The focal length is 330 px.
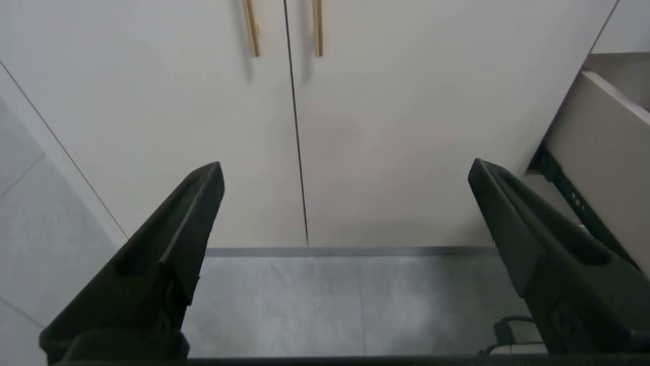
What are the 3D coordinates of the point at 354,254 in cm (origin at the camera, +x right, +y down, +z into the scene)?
(7.3, 16.4, 78.2)

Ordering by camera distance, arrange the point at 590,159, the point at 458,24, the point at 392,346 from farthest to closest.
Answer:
1. the point at 392,346
2. the point at 590,159
3. the point at 458,24

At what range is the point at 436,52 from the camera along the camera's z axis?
1.331 ft

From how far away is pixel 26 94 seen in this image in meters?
0.446

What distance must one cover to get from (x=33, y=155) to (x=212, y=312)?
0.432m

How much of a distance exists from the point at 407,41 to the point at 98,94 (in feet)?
1.356

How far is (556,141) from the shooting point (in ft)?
1.707

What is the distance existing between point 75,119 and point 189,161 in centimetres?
16.4

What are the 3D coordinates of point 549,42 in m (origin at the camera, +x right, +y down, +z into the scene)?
(0.275, -0.173, 0.398)

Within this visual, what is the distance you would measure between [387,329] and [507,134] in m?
0.437

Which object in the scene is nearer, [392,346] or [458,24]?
[458,24]

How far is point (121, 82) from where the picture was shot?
0.435m

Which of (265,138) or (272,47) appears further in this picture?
(265,138)

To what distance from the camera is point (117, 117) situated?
1.548 ft

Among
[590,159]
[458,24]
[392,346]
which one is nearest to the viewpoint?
[458,24]

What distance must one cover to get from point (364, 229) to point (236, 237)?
254 mm

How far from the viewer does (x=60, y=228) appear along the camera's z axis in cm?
52.0

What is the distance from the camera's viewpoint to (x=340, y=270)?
757mm

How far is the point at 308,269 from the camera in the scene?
76.0 cm

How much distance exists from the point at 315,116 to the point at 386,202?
21.8 centimetres

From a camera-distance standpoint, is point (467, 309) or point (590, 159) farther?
point (467, 309)

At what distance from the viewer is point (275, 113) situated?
1.521 ft

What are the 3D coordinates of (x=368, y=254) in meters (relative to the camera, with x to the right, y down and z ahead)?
(0.105, 0.165, 0.783)
